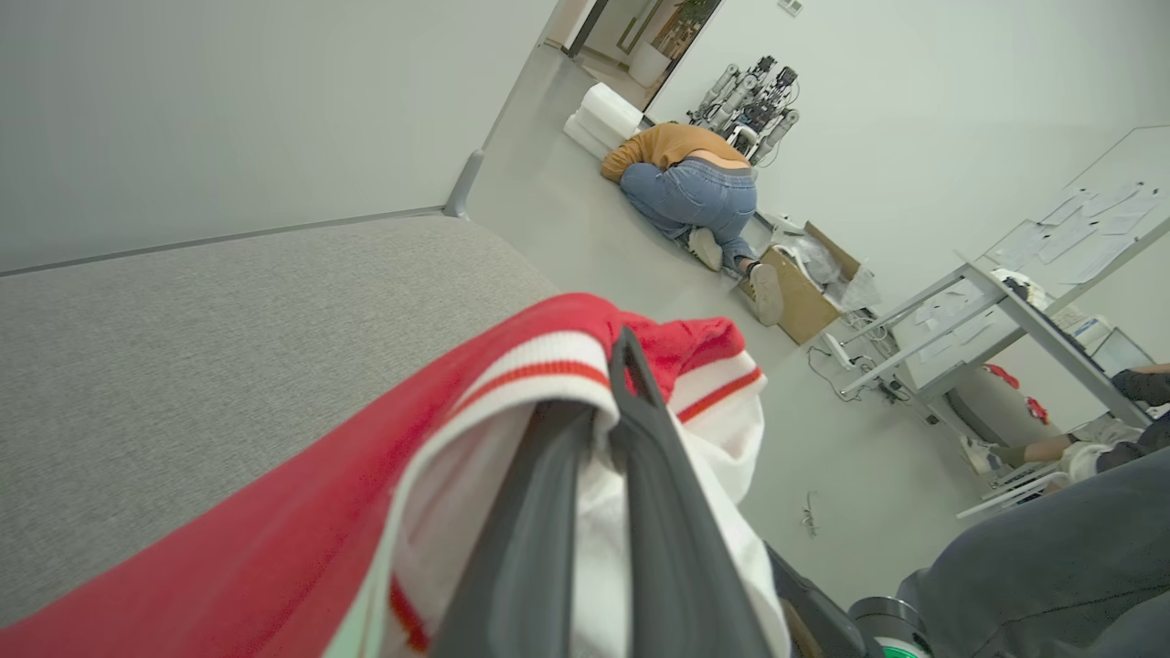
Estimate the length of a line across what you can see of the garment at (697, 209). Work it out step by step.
True span ≈ 56.3 cm
Edges: (623, 192), (747, 221)
Span in the image = √((747 − 623)² + (221 − 192)²) = 127 px
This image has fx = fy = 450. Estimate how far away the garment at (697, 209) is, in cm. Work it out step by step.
Distance from the camera = focal length × true span ÷ span in the image = 450 × 56.3 ÷ 127 = 199.5 cm
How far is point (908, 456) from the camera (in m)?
1.871
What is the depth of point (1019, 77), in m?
2.193
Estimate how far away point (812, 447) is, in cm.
147.9
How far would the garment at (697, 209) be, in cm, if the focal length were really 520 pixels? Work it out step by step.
Distance from the camera = focal length × true span ÷ span in the image = 520 × 56.3 ÷ 127 = 230.5 cm
